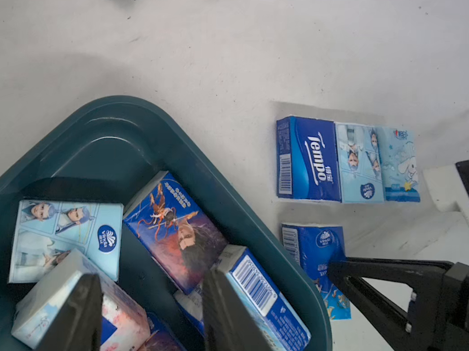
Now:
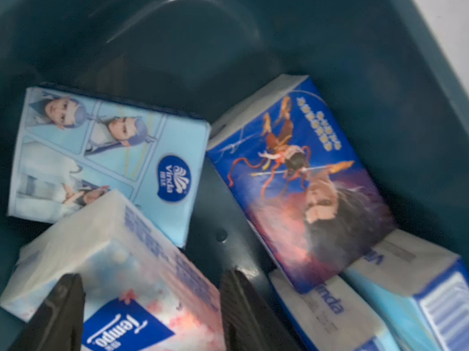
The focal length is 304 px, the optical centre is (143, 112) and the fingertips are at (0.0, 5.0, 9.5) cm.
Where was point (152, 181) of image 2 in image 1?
[95, 242]
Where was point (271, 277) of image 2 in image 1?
[174, 294]
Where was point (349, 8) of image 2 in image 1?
[172, 142]
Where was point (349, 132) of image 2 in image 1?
[194, 196]
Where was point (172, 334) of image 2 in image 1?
[116, 329]
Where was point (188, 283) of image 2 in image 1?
[122, 299]
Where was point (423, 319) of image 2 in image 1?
[235, 282]
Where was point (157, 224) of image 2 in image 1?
[100, 268]
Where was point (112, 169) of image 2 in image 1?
[72, 239]
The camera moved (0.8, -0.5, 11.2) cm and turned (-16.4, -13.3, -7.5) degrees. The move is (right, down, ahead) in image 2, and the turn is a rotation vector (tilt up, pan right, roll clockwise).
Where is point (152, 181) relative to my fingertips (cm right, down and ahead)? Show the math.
Same point in image 1: (95, 242)
Lens distortion: small, but non-square pixels can throw off triangulation
Depth ≈ 11.8 cm
Right of the camera ≈ 0.4 cm
Down from the camera ≈ 2.5 cm
Offset = (right, down, depth) - fingertips = (0.4, 2.5, 11.8) - (0.0, 5.0, 9.5) = (0.4, -2.5, 2.3) cm
Between the fingers? no
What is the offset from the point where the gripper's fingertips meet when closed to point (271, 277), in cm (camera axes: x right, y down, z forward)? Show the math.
Same point in image 1: (174, 294)
Lens distortion: small
Without the rotation = (174, 294) rotated by (16.4, 13.3, 7.5) degrees = (223, 202)
Disparity in y = 202 - 277 = -75 px
Pixels from centre = 202 - 112 = 90 px
Depth = (focal length × move down - pixels from centre × move ahead) / disparity = (304 × (-0.5) - 90 × 11.2) / (-75) = (-152 - 1008) / (-75) = -1160 / (-75) = 15.5 cm
Right of the camera ≈ 6.5 cm
Down from the camera ≈ 7.9 cm
Offset = (right, down, depth) - fingertips = (6.5, 7.9, 15.5) - (0.0, 5.0, 9.5) = (6.5, 2.9, 6.0) cm
Between the fingers? no
